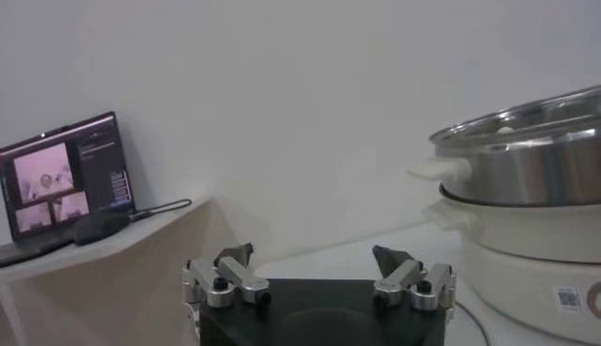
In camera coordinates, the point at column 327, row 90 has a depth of 0.708 metres.
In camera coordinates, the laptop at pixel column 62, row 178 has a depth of 0.807 metres.
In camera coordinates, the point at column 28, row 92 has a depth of 0.832 metres.
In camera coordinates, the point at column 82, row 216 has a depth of 0.791 metres.
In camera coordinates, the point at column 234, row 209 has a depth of 0.777 metres.
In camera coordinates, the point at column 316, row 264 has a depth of 0.667 metres.
